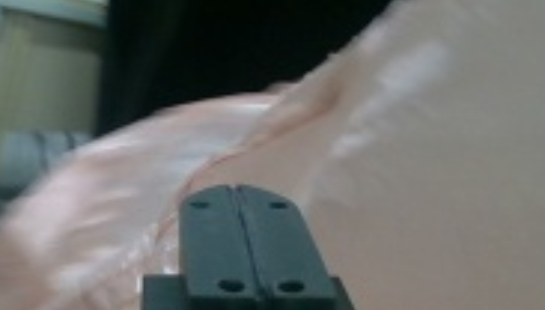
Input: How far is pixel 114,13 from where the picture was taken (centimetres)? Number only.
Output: 157.1
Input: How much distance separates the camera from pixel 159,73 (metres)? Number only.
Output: 1.623
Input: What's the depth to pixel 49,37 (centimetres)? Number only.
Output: 172.8
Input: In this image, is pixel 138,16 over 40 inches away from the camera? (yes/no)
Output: yes
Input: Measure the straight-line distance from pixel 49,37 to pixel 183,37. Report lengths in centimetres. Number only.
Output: 40.4
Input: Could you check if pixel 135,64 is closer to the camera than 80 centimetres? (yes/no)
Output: no
